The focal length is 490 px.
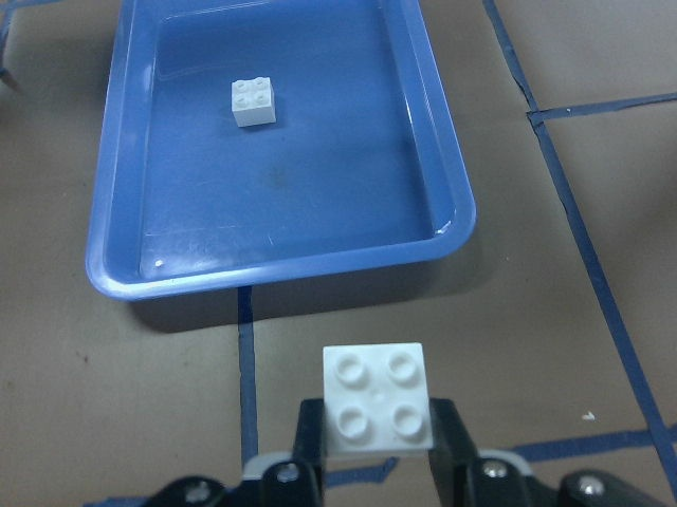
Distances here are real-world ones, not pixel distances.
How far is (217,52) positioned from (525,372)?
0.369 m

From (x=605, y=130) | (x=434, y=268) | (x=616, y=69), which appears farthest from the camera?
(x=616, y=69)

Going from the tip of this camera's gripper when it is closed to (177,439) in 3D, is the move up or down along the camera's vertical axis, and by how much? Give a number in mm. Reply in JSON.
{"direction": "down", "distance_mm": 55}

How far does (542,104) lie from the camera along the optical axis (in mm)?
398

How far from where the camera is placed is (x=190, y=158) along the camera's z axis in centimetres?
39.1

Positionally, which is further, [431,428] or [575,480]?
[431,428]

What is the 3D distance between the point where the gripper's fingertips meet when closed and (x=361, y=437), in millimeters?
19

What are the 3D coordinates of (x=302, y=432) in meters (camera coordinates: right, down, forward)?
(-0.010, 0.049, 0.136)

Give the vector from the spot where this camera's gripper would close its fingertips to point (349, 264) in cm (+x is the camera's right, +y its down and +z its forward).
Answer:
(-0.6, -5.2, 15.0)

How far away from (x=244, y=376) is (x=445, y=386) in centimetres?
12.7

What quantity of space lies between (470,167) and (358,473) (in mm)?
231

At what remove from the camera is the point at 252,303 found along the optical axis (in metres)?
0.335

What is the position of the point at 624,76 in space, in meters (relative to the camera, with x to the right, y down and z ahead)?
(0.236, -0.149, 0.406)

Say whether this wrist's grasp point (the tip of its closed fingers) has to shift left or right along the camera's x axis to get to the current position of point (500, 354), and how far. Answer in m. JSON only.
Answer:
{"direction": "right", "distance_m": 0.089}

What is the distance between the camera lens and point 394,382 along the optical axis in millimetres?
150

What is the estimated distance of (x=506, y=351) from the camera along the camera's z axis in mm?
311

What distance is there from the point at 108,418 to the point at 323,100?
28.7 cm

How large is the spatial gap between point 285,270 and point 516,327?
15.4 centimetres

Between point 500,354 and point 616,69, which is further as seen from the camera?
point 616,69

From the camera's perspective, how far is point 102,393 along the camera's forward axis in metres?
0.315

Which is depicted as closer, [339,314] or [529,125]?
[339,314]

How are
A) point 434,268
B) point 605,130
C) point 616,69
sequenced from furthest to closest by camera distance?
point 616,69 → point 605,130 → point 434,268

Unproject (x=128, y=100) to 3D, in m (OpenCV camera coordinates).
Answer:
(-0.168, -0.123, 0.391)

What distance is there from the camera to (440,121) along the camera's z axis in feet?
1.172

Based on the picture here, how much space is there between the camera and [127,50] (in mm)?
410

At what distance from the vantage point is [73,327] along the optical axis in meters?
0.336

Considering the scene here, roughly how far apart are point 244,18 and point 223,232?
23.1 centimetres
